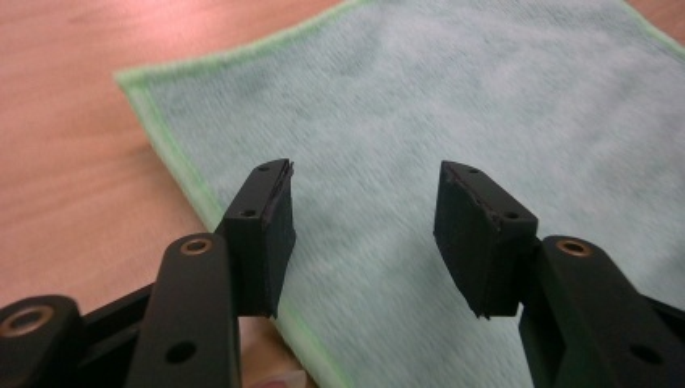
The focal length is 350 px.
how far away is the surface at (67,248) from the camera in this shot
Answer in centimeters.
10.5 centimeters
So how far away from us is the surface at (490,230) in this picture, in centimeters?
7.3 centimeters
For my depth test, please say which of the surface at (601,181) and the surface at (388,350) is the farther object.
the surface at (601,181)
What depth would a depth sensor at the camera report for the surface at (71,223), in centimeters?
10.8 centimeters
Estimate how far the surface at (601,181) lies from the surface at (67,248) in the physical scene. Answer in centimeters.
19.9 centimeters
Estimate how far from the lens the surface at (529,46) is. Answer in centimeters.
18.4 centimeters
